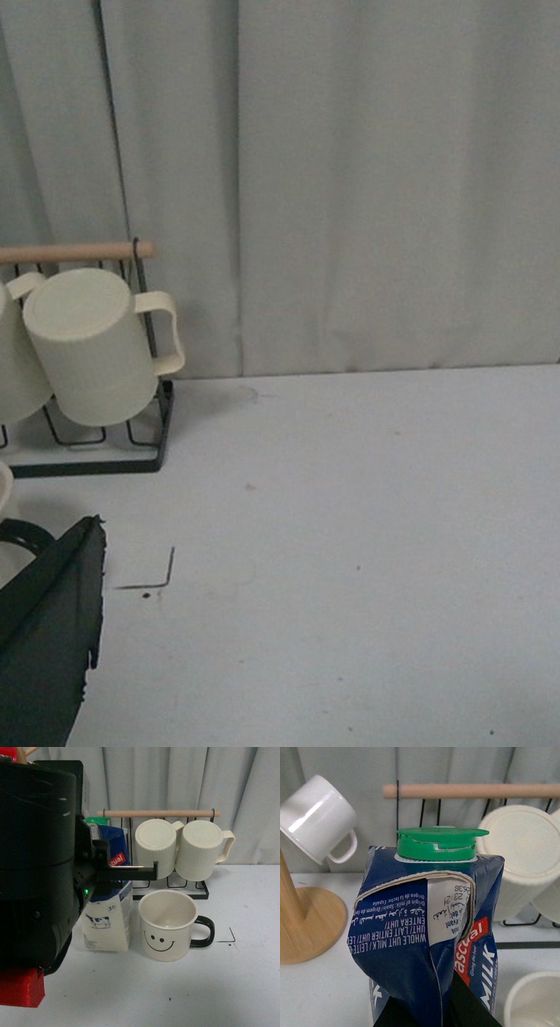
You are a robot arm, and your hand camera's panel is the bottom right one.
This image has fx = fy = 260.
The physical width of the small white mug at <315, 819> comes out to 3.5in.
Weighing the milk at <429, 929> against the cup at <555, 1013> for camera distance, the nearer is the milk.
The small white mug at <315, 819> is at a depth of 9.8in.
